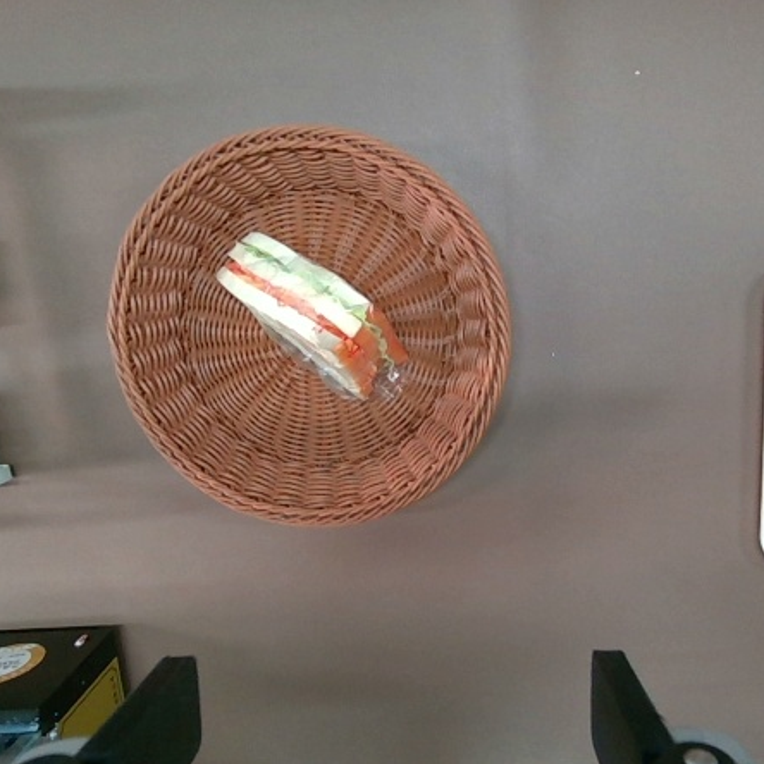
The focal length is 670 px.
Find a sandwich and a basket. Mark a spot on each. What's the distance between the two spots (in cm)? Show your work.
Sandwich: pixel (307, 312), depth ~ 43.3 cm
Basket: pixel (195, 401), depth ~ 53.8 cm
Offset across the image ~ 12.4 cm
Depth offset = 53.8 - 43.3 = 10.5 cm
Total distance = sqrt(offset across the image**2 + depth offset**2) = sqrt(12.4**2 + 10.5**2) = 16.2 cm
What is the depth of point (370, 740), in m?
0.62
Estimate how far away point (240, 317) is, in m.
0.52
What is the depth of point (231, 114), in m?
0.51
